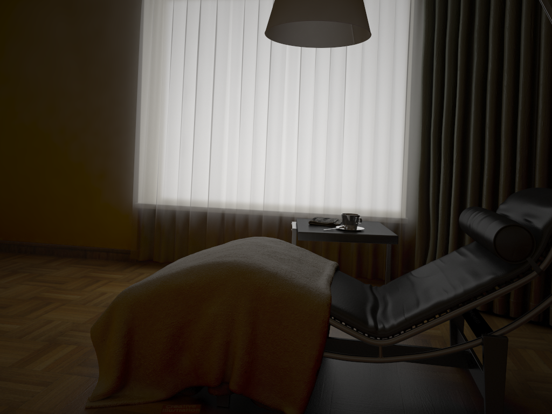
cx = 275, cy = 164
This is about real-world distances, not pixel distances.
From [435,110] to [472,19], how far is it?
601 mm

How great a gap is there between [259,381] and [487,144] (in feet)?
6.45

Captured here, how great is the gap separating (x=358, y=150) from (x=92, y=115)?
2.15 m

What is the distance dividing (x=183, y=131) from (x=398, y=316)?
2.40m

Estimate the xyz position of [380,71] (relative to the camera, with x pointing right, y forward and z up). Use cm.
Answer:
(74, 338, 66)

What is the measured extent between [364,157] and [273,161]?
25.9 inches

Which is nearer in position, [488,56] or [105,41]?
[488,56]

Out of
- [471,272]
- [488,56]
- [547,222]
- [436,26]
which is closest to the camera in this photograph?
[547,222]

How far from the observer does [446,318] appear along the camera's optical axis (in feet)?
5.13

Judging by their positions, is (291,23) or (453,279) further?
(291,23)

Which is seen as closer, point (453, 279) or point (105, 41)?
point (453, 279)

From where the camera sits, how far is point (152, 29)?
3665mm

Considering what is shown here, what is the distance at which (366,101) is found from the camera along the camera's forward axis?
3.41 metres

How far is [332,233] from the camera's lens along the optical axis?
2.37 metres

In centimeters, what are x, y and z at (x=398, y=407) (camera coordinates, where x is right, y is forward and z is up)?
(44, 172, -88)

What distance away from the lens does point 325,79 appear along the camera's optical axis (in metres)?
3.47

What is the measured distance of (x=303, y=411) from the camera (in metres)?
1.58

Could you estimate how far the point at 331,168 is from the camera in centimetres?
344

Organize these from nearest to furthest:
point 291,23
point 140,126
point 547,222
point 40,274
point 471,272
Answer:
point 547,222
point 471,272
point 291,23
point 40,274
point 140,126

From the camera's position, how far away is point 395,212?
3.40 m

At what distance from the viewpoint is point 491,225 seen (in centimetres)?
163

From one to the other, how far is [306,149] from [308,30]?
53.6 inches

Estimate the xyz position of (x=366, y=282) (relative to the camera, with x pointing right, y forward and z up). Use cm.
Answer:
(66, 346, -86)
